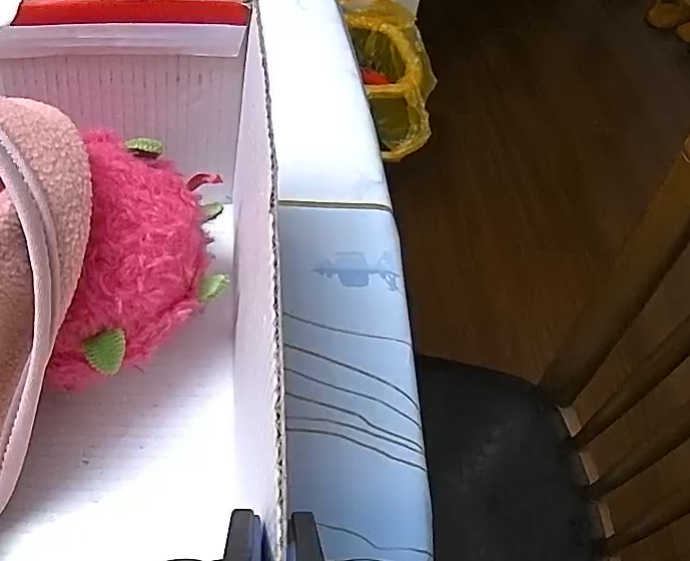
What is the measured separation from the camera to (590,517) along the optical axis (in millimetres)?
631

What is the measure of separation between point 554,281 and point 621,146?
0.539 m

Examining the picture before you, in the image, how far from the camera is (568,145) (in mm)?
1661

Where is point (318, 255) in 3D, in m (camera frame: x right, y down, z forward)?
(-0.011, -0.011, 0.325)

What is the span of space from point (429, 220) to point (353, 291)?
1.126m

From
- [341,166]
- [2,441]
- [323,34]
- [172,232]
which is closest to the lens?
[2,441]

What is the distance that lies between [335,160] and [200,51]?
0.114 m

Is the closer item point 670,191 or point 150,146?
point 150,146

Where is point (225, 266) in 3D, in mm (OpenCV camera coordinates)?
(-49, -6, 307)

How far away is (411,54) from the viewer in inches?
50.95

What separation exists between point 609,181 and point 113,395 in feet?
5.009

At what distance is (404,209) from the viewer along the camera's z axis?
1437 millimetres

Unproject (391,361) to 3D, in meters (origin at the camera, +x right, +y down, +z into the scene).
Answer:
(0.018, 0.032, 0.298)

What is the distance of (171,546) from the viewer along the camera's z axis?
0.763 ft

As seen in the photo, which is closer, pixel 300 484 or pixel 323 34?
pixel 300 484

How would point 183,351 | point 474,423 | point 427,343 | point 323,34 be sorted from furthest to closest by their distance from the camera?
point 427,343, point 474,423, point 323,34, point 183,351

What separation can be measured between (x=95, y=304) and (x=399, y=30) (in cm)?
120.2

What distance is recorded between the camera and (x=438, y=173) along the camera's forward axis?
1518 mm

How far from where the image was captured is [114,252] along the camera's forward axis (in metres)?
0.226

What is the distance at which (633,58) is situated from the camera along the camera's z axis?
2014 mm

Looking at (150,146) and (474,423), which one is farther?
(474,423)

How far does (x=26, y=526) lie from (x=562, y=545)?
0.509 metres

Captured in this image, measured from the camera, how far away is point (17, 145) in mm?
197
